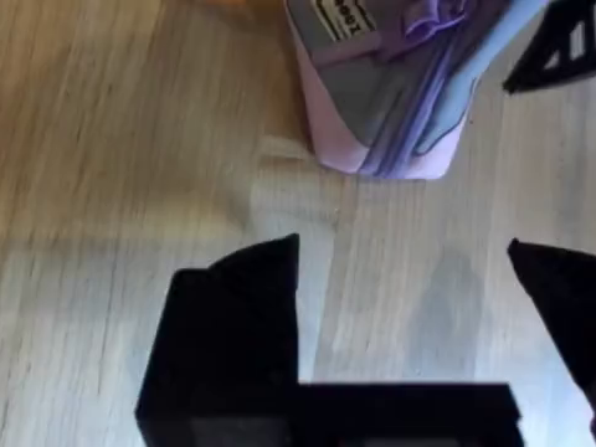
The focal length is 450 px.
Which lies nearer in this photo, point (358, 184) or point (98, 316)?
point (98, 316)

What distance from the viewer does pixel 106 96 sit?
20.3 centimetres

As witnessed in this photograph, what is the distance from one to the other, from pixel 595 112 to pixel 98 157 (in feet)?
0.983

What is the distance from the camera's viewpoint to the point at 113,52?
8.12 inches

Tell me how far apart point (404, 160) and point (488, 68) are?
116mm

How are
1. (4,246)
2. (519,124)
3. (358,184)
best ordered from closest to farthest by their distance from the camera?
(4,246) < (358,184) < (519,124)

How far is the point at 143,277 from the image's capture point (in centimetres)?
19.7

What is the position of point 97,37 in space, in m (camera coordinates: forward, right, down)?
(0.205, -0.090, -0.083)

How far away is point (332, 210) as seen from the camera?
229mm

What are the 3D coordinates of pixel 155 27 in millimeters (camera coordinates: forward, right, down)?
(213, -67, -92)

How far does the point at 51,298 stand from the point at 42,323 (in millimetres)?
10

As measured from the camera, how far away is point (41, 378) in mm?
181

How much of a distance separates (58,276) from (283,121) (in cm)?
12.4

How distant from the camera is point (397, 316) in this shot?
0.760 ft

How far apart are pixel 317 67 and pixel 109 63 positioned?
9.3 centimetres

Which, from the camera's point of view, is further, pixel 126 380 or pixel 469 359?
pixel 469 359

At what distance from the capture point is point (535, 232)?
26.6 cm

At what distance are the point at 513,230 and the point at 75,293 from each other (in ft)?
0.756

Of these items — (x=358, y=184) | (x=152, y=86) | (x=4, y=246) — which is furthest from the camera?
(x=358, y=184)

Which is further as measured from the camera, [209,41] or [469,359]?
[469,359]

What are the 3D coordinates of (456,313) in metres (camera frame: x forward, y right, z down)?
(0.242, 0.085, 0.048)

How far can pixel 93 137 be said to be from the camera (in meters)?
0.199

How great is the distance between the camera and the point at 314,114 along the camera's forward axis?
0.710ft
